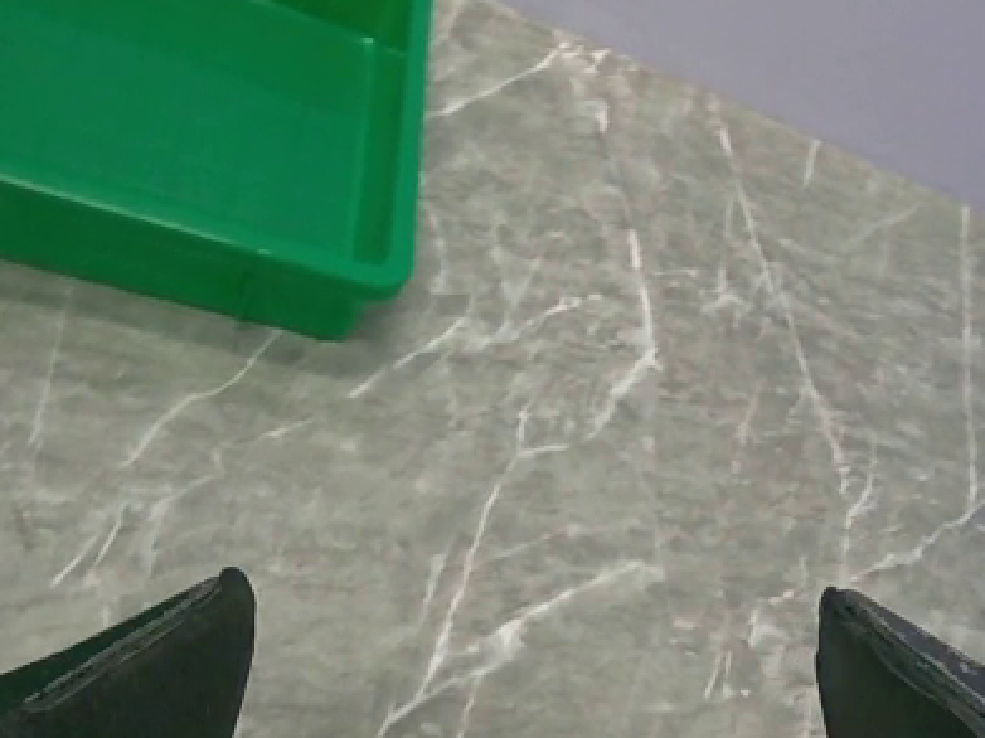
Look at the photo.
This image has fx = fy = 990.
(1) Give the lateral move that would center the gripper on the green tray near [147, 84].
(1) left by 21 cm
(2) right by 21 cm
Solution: 1
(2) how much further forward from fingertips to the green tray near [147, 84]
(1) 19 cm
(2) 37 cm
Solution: 2
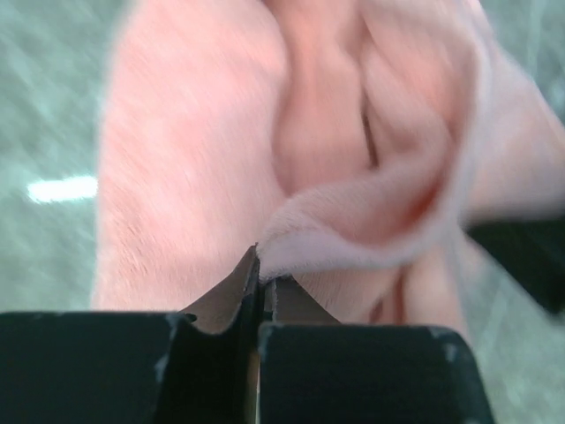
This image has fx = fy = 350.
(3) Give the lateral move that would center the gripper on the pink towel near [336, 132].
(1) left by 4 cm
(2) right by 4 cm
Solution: 2
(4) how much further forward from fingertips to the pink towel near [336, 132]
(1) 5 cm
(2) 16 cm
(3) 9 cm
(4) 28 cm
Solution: 3
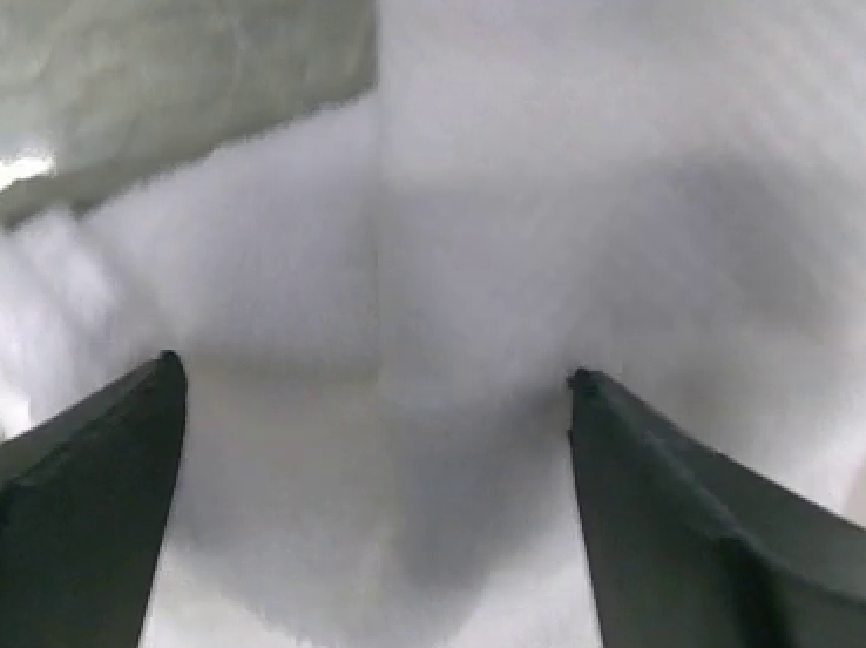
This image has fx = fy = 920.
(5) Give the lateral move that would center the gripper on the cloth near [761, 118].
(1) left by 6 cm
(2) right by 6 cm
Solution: 2
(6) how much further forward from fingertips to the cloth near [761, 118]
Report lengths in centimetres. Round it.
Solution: 4 cm
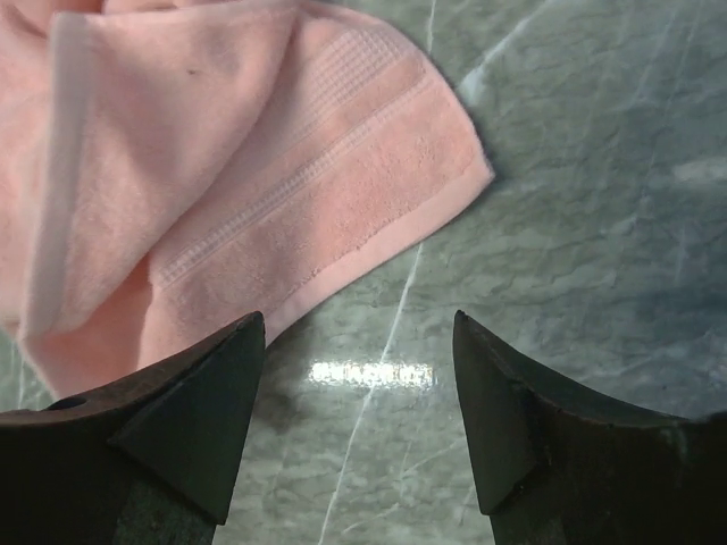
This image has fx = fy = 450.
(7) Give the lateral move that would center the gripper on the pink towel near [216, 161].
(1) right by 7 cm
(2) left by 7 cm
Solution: 2
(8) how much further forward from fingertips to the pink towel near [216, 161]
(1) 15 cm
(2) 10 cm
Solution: 2
